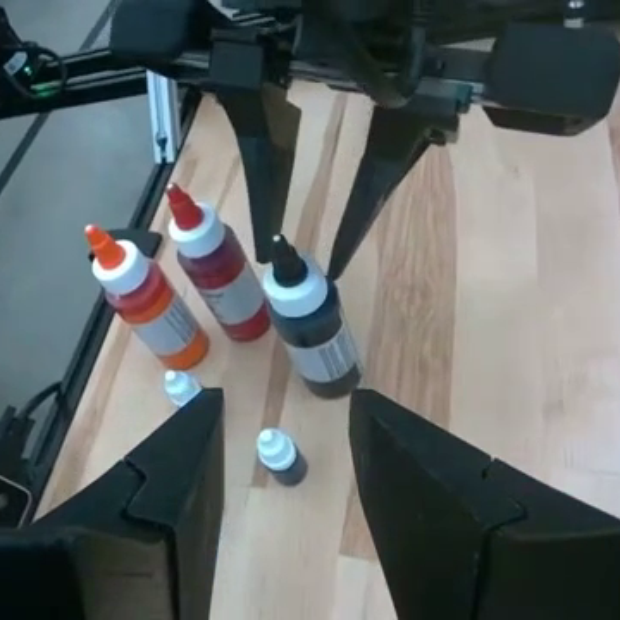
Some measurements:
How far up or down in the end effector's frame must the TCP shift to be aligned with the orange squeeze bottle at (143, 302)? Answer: Move 4.6 centimetres down.
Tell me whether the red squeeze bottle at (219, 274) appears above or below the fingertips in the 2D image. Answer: The red squeeze bottle at (219, 274) appears above the fingertips in the 2D image.
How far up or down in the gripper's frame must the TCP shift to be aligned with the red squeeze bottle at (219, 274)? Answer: It's 3.2 centimetres down in the gripper's frame.
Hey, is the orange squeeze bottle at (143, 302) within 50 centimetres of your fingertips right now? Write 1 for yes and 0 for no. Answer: 1
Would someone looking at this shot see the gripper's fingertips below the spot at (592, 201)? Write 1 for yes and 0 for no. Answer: 1.
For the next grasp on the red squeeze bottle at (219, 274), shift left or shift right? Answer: Left.
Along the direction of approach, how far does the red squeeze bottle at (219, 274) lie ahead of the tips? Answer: 19.8 centimetres in the pointing direction.
